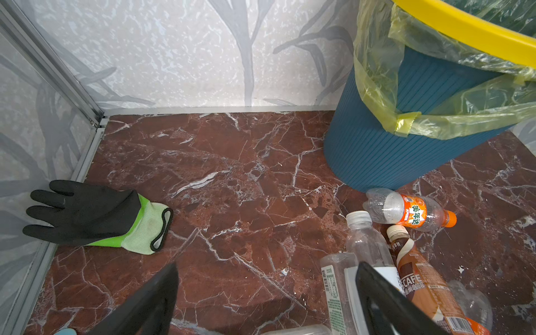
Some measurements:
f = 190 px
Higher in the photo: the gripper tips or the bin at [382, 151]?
the bin at [382, 151]
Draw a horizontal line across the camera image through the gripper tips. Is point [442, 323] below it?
yes
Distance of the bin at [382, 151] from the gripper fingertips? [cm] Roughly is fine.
29
